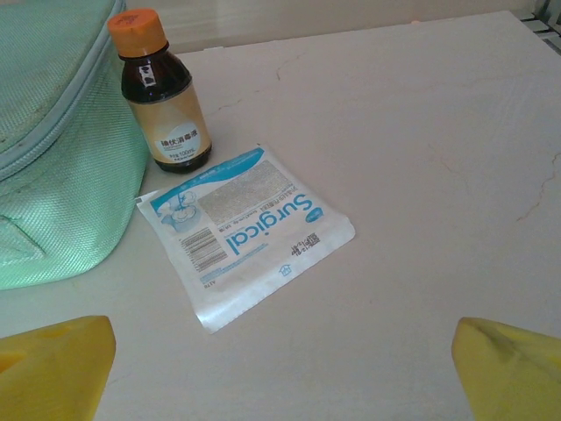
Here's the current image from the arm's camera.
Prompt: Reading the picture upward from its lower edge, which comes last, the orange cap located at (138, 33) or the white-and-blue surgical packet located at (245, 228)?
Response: the orange cap

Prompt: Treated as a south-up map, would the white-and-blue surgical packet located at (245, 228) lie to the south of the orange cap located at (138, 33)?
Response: no

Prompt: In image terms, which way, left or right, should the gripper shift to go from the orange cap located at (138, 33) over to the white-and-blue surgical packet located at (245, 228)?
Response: right

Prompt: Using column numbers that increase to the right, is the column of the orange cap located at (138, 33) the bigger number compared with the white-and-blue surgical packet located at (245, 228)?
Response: no

